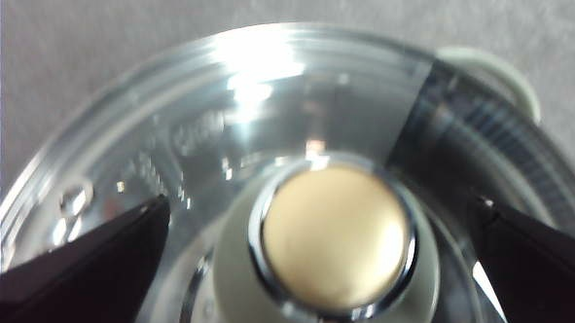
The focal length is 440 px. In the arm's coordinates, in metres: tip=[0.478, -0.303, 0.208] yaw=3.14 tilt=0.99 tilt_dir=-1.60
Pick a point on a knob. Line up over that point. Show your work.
Knob: at (336, 238)
Where the gripper would land: (318, 206)
Offset right in the image ≈ 0.004 m
Offset up in the image ≈ -0.012 m
Image right, in the arm's axes = (cos(yaw), sin(yaw)) = (cos(3.14), sin(3.14)) = (-1.000, 0.002)
Image up, in the arm's axes = (-sin(yaw), cos(yaw)) = (-0.002, -1.000)
Move = offset right × image right + offset up × image up = 0.004 × (-1.000, 0.002) + (-0.012) × (-0.002, -1.000) = (-0.004, 0.012) m
Target = tip + move = (0.478, -0.303) + (-0.004, 0.012) = (0.474, -0.291) m
Length of the move = √((-0.004)² + 0.012²) = 0.013 m
Already lined up (within 0.02 m)? 0.013 < 0.02, so yes
